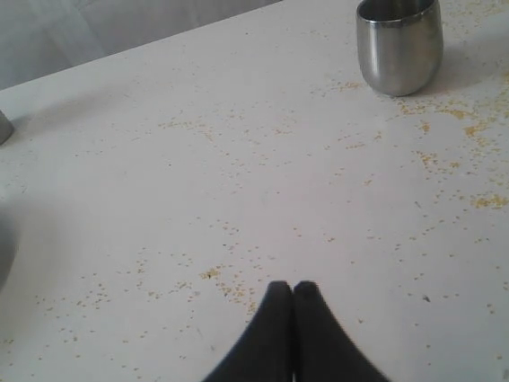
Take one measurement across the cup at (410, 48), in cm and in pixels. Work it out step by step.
Actual span ~ 7.1 cm
Endpoints: (358, 48), (443, 48)
Span in the image = 443 - 358 = 85 px
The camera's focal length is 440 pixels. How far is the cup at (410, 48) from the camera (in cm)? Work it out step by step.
Depth = focal length * actual span / span in the image = 440 * 7.1 / 85 = 36.8 cm
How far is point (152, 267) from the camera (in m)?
0.326
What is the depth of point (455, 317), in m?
0.241
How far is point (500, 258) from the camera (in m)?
0.262
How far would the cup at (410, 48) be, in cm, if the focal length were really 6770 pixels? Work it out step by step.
Depth = focal length * actual span / span in the image = 6770 * 7.1 / 85 = 565.5 cm
